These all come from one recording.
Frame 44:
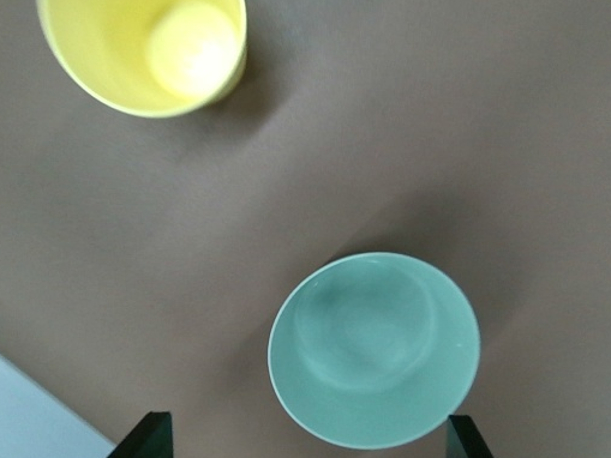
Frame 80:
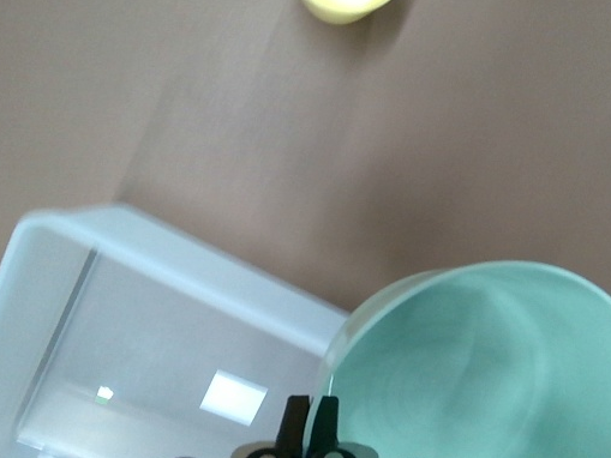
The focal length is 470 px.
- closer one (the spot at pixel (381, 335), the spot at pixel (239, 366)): spot at pixel (381, 335)
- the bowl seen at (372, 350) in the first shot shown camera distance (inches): 11.9
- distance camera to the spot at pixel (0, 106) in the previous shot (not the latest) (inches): 10.7
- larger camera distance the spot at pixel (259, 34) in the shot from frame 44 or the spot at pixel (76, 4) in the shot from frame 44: spot at pixel (259, 34) in the shot from frame 44
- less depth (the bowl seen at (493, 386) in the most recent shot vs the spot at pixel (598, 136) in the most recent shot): bowl seen at (493, 386) in the most recent shot
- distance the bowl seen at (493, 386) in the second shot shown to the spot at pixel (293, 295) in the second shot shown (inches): 7.6
